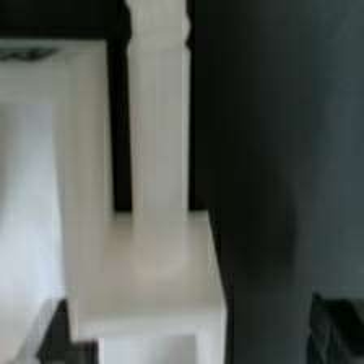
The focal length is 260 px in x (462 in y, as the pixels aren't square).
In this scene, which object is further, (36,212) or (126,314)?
(36,212)

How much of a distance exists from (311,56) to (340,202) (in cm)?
3.1

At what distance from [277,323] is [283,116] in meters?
0.04

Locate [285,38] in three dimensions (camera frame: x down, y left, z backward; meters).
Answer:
(-0.023, -0.029, -0.075)

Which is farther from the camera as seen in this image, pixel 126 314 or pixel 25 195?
pixel 25 195

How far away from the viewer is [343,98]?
0.08 meters

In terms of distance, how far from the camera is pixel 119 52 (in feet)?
0.24

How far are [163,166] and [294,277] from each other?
5.8 centimetres

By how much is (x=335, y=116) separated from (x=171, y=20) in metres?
0.06

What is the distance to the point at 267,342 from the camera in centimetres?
9.7

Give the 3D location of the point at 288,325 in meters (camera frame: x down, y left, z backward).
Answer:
(0.031, -0.039, -0.096)

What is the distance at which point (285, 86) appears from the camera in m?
0.08

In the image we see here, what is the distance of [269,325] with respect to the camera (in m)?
0.10

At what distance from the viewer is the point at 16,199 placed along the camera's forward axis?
0.254ft

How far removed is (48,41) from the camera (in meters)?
0.07

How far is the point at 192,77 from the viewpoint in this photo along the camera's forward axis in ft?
0.25

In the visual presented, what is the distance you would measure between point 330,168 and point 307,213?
1.1 centimetres

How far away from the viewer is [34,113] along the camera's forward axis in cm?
7.3

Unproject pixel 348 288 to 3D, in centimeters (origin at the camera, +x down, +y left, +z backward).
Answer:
(2.3, -6.0, -9.5)

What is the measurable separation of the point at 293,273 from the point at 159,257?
0.173 feet

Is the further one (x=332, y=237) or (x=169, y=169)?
(x=332, y=237)
